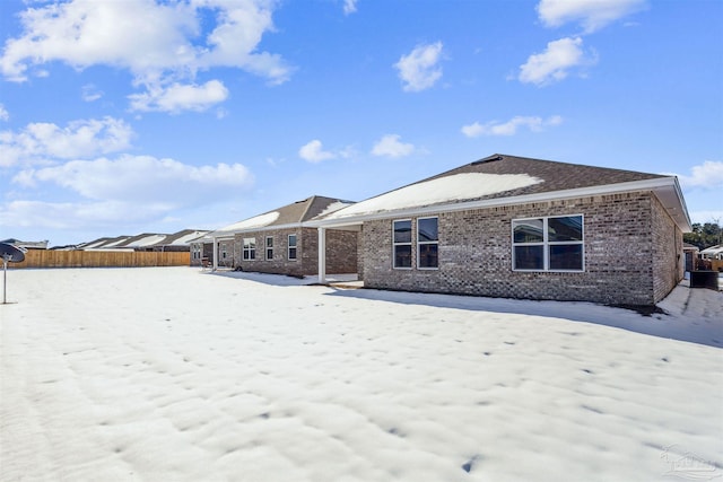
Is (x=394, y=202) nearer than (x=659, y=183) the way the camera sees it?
No

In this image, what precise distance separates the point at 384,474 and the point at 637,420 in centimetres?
237

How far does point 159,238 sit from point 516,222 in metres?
55.0

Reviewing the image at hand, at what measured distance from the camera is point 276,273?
870 inches

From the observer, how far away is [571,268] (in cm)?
959

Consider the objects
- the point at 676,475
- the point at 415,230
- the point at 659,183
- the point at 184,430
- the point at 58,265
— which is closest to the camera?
the point at 676,475

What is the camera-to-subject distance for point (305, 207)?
22.9 meters

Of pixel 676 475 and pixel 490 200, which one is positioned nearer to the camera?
pixel 676 475

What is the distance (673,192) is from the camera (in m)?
9.12

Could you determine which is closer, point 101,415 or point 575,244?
point 101,415

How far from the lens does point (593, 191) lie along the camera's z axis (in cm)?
895

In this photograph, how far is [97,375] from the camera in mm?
4625

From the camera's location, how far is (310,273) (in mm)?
20453

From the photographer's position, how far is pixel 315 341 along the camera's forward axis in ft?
20.1

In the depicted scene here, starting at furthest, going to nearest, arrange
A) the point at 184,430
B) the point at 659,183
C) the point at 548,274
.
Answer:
the point at 548,274 > the point at 659,183 > the point at 184,430

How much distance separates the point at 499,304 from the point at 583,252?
2.40 meters

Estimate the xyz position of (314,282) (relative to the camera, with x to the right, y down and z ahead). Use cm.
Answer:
(-217, 193, 1747)

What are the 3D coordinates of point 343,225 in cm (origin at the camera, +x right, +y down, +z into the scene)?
(-76, -68, 1631)

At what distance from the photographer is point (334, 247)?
2095 centimetres

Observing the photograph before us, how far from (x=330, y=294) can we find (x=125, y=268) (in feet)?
94.8

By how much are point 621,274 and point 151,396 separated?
378 inches

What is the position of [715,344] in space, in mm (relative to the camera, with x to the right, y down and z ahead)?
(5499, 1614, 5863)

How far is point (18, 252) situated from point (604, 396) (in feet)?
52.3
